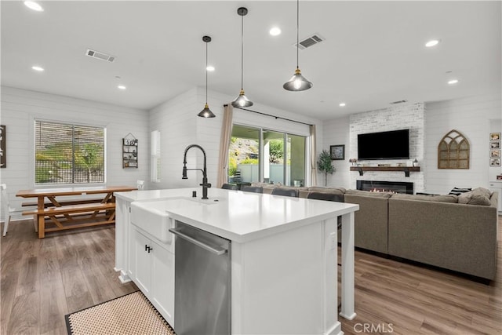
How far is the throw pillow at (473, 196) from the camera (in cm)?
253.5
